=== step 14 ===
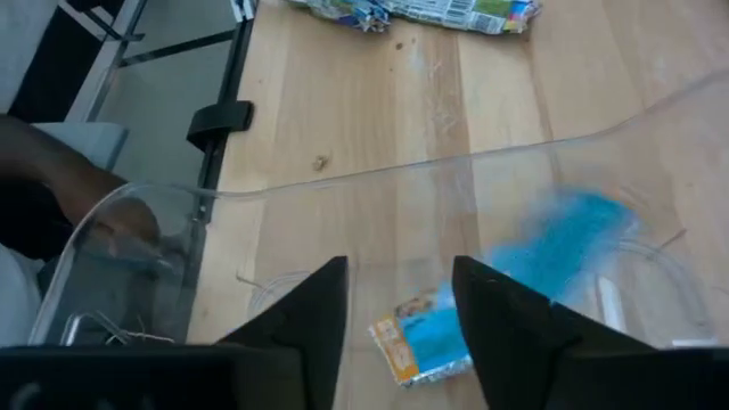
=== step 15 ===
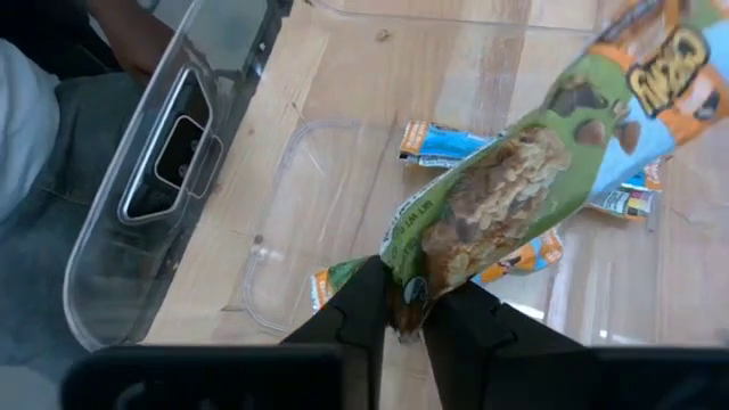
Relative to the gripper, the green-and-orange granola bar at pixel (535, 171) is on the right.
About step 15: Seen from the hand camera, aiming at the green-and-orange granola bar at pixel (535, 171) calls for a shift up.
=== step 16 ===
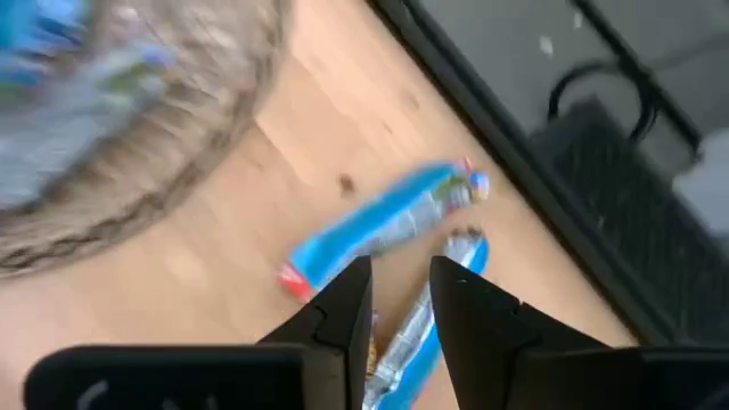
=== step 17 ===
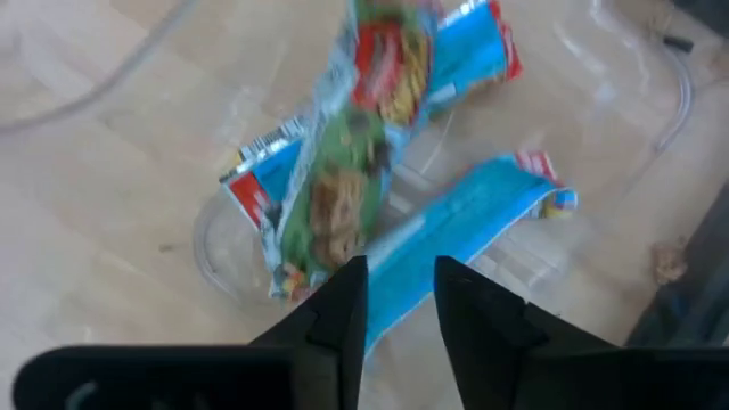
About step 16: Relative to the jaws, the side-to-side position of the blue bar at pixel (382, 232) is 0.2 centimetres left.
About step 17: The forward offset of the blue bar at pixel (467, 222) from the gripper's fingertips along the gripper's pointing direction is 3.4 centimetres.
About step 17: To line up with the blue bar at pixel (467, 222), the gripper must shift right.
